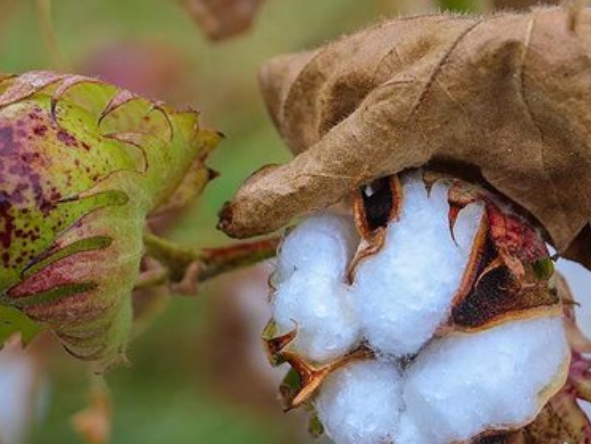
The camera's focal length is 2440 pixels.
- i need the depth for the cotton seed pod at pixel 51,202
(in cm) A rough figure will do. Leave out the unit.
= 40
- The white cotton fiber at pixel 412,272 is how far from the camera, in cm? A rough figure will do. Leave out the unit.
= 41
- how long is the white cotton fiber at pixel 412,272 actually, not in the image
(in cm) A rough figure will do. Leave out the unit.
= 3
